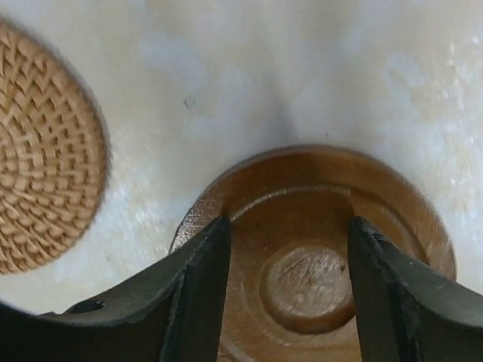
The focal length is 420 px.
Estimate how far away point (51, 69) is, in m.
0.14
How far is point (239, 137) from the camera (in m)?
0.15
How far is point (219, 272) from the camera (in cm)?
12.4
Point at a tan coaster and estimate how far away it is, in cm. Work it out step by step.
Location: (23, 154)
Opposite edges: (22, 34), (22, 269)
Span in the image = 269 − 34 = 235 px
Real span ≈ 8.9 cm
Distance = focal length × real span ÷ span in the image = 420 × 8.9 ÷ 235 = 15.9 cm
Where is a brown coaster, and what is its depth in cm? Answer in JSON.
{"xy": [289, 346], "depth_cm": 16.6}
